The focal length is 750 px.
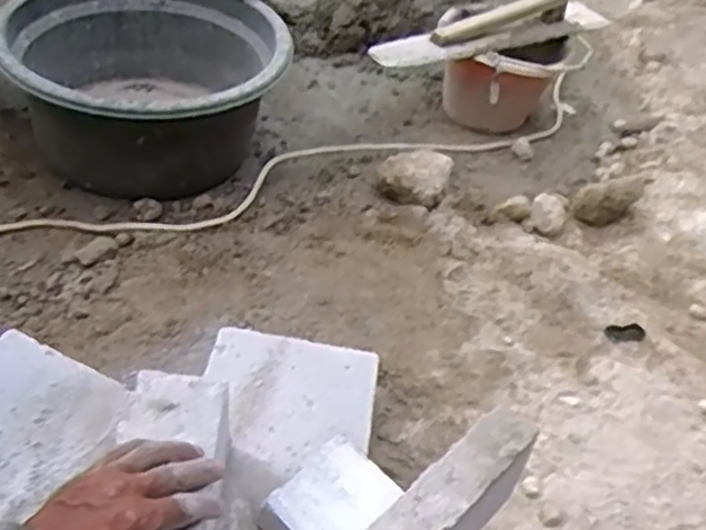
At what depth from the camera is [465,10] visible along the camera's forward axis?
5.407 ft

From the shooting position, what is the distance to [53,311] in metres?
1.085

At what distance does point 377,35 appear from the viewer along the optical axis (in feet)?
5.914

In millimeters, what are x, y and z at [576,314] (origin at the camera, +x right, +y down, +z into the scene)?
(335, 74, 1173)

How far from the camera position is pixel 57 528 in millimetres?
486

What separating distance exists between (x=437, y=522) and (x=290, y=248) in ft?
2.485

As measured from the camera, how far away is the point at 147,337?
3.372 feet

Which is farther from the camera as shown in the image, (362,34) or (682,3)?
(682,3)

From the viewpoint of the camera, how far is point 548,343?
1.117 metres

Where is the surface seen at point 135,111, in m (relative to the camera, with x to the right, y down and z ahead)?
(-0.343, -0.241, 1.164)

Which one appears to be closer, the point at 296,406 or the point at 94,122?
the point at 296,406

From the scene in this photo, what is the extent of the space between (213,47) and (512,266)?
77.4 centimetres

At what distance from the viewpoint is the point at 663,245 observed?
54.71 inches

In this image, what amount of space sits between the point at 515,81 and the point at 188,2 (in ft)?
2.265

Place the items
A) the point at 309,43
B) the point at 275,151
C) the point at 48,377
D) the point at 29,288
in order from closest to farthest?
1. the point at 48,377
2. the point at 29,288
3. the point at 275,151
4. the point at 309,43

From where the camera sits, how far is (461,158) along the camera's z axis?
158.1cm

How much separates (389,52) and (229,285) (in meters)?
0.597

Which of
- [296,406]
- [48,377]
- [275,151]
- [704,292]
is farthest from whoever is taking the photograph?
[275,151]

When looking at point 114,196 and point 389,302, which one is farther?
point 114,196

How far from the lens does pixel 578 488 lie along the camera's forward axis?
92.4 centimetres

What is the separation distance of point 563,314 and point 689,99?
1030mm

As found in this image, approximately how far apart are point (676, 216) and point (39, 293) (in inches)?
44.92

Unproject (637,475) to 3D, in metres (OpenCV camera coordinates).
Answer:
(0.348, 0.258, 0.960)
